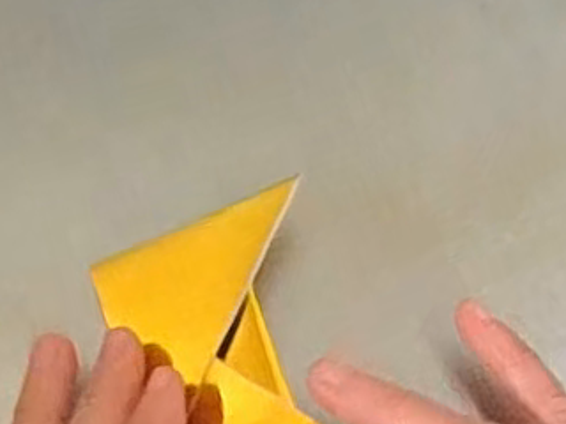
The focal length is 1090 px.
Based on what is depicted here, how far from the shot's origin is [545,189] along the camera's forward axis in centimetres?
38.2

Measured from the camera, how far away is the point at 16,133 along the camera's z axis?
0.414 meters

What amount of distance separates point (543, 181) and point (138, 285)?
0.146 metres

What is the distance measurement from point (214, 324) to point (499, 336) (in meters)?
0.091

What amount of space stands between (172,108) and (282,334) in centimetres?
10.4

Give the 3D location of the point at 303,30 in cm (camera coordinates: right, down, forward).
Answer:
(0.8, -6.9, 42.3)

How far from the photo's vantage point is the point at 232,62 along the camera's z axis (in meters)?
0.420

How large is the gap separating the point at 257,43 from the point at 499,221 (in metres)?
0.118

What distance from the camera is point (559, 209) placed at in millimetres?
378

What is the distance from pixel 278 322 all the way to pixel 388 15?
0.438ft

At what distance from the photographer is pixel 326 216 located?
38.5 cm

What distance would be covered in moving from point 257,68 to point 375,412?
0.160m

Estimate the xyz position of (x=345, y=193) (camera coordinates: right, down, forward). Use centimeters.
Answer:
(2.2, -0.7, 38.8)

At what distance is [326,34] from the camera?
1.381 feet

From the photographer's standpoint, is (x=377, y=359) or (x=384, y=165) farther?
(x=384, y=165)

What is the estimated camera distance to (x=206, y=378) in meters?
0.345

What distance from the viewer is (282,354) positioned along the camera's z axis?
355 mm

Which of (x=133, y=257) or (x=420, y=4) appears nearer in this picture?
(x=133, y=257)

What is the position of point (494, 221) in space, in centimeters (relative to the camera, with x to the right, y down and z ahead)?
(7.4, 0.3, 37.8)

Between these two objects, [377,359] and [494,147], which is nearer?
[377,359]

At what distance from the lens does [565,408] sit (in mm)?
319
